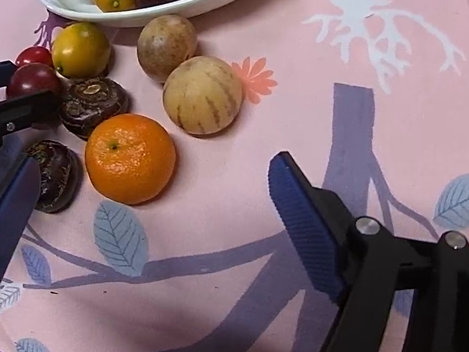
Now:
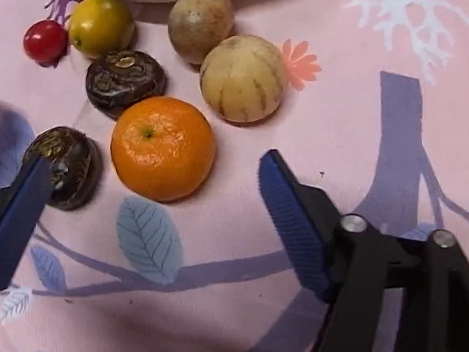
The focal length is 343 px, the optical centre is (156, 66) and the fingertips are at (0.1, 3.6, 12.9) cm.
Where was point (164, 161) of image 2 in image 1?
[127, 169]
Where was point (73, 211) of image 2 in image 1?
[56, 214]
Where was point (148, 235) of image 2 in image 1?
[120, 234]
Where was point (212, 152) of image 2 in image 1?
[172, 161]
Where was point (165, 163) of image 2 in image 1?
[128, 171]
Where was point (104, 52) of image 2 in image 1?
[77, 79]
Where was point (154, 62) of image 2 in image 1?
[118, 86]
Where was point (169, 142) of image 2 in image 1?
[132, 153]
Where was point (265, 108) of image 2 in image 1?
[219, 122]
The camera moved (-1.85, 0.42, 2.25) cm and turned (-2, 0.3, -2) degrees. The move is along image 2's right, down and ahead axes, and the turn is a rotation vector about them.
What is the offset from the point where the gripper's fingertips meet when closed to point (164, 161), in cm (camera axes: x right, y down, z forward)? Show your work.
In image 1: (127, 169)
Lens distortion: small
Without the rotation = (127, 169) rotated by (2, -0.3, 2) degrees = (122, 155)
Shift in x = 122 − 164 = -42 px
Pixels from centre = 122 − 156 = -34 px
Depth = (focal length × move right − pixels from centre × move ahead) ÷ shift = (343 × (-1.85) − (-34) × 2.25) ÷ (-42) = (-634.55 − (-76.5)) ÷ (-42) = -558.05 ÷ (-42) = 13.3 cm
Right of the camera = (x − centre x) × depth ÷ focal length = (164 − 156) × 13.3 ÷ 343 = 0.3 cm
Down from the camera = (y − centre y) × depth ÷ focal length = (161 − 66) × 13.3 ÷ 343 = 3.7 cm
Offset = (right, down, depth) − fingertips = (0.3, 3.7, 13.3) − (0.1, 3.6, 12.9) = (0.2, 0.1, 0.4) cm
If I closed now, would that point be between the fingertips? yes
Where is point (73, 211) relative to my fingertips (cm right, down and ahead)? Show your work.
In image 1: (56, 214)
Lens distortion: too large to triangulate
Depth by eye ≈ 15.5 cm
Right of the camera ≈ -4.1 cm
Down from the camera ≈ 7.1 cm
Offset = (right, down, depth) − fingertips = (-4.1, 7.1, 15.5) − (0.1, 3.6, 12.9) = (-4.2, 3.5, 2.6) cm
If I closed now, would that point be between the fingertips? no
